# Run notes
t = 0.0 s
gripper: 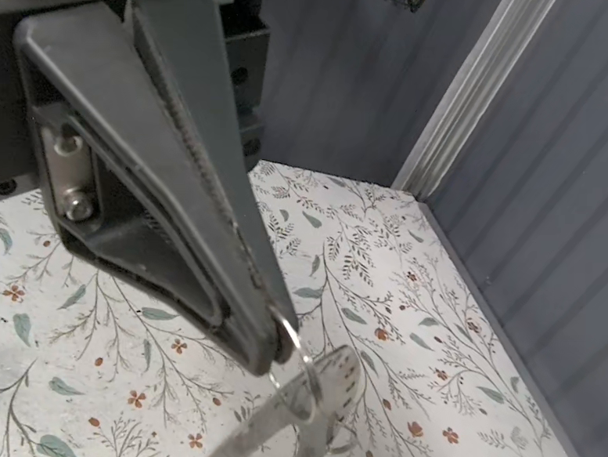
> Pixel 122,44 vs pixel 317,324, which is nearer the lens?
pixel 122,44
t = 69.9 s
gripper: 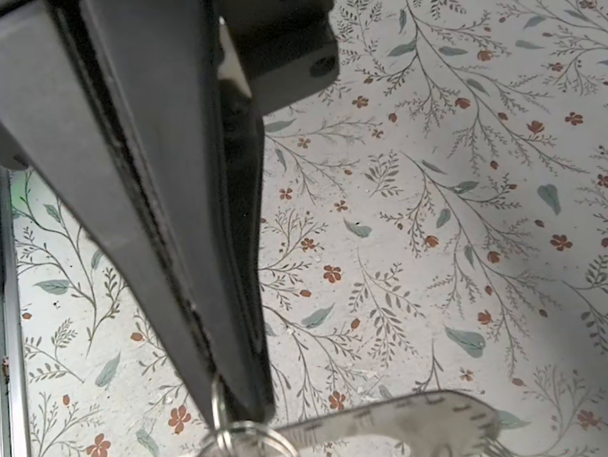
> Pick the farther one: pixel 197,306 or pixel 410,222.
pixel 410,222
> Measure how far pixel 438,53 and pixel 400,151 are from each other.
5.6 inches
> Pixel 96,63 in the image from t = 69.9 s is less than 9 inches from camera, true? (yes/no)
yes
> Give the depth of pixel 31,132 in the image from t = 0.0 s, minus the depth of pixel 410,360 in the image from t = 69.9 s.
-11.5 inches
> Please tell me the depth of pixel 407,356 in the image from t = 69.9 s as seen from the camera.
16.6 inches
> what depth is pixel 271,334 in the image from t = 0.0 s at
4.0 inches
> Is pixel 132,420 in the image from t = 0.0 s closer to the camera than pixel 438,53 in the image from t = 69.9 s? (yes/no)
yes
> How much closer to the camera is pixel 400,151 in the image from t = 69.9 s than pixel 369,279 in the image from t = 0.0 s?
4.2 inches
